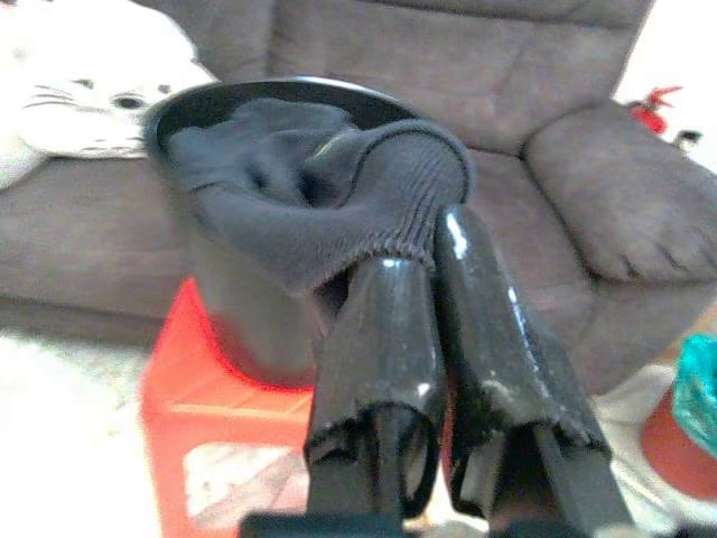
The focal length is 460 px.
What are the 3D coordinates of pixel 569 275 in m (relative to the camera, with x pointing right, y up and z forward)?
(0.395, -0.025, 0.843)

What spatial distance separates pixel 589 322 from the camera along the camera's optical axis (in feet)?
2.876

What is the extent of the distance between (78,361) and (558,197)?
1.140 metres

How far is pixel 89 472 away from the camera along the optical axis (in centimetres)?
86.7

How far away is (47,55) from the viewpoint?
0.793m

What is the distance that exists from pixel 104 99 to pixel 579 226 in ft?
2.995

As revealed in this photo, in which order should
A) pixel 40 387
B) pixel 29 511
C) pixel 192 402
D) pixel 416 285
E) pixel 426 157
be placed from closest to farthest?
pixel 416 285 → pixel 426 157 → pixel 192 402 → pixel 29 511 → pixel 40 387

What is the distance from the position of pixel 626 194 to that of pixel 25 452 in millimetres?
1251

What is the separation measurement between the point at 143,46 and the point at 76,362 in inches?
28.07

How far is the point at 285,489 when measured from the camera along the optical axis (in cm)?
88.4

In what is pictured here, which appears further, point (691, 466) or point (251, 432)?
point (691, 466)

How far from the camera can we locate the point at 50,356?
104.6 cm

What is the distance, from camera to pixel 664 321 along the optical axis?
881 millimetres

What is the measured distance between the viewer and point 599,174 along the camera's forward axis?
2.997ft

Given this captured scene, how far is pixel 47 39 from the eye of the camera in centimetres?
87.8

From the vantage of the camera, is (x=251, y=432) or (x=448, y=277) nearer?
(x=448, y=277)

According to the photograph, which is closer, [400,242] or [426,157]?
[400,242]

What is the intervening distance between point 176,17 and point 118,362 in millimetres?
812

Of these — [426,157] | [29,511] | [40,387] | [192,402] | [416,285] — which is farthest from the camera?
[40,387]

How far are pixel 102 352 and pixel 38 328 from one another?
14.1 centimetres

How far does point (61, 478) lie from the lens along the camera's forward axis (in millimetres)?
852

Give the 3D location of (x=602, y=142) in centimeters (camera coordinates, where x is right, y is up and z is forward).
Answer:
(53.4, 26.0, 98.7)

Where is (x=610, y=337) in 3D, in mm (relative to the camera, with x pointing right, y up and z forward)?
(509, -153, 910)
